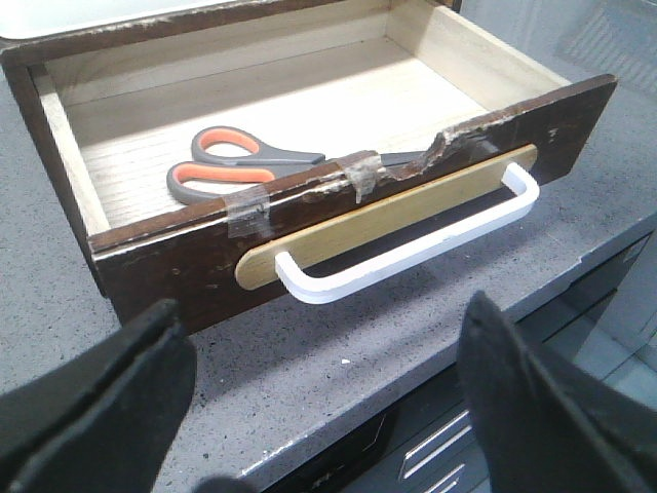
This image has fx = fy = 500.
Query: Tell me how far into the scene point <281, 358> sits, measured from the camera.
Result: Close to 0.374 meters.
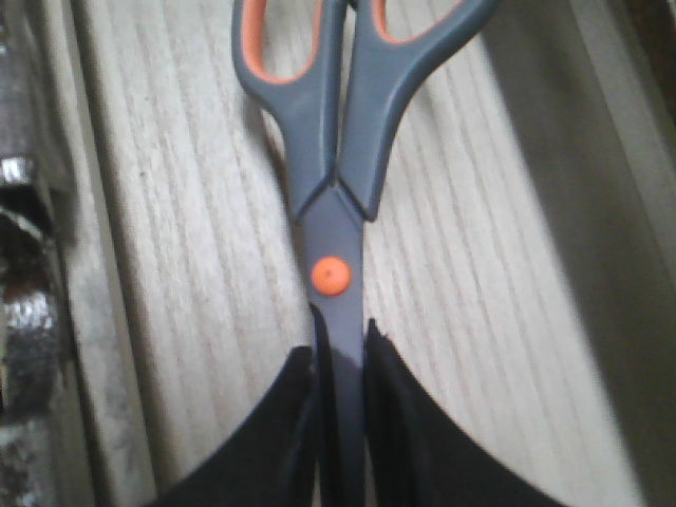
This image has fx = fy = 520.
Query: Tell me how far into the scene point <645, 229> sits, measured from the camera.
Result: Close to 0.231 meters.
